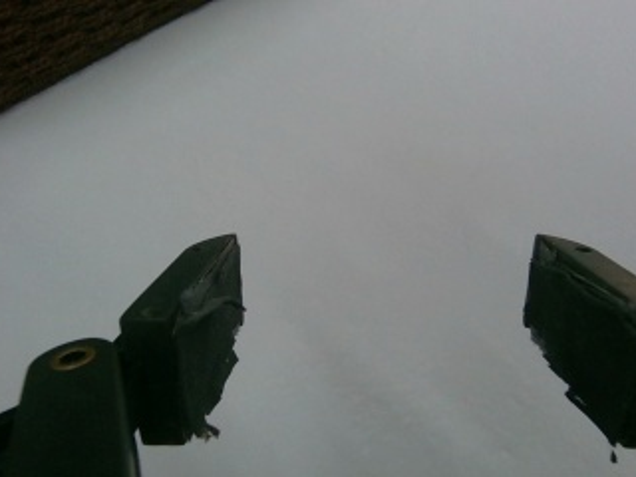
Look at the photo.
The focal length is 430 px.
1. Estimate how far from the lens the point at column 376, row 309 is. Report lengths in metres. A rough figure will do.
0.19
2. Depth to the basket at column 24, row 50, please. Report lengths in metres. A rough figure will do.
0.28
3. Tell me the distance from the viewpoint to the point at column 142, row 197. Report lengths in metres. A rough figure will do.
0.24
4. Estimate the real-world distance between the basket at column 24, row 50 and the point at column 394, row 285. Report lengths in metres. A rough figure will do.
0.27
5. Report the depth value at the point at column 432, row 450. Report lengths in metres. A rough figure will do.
0.16
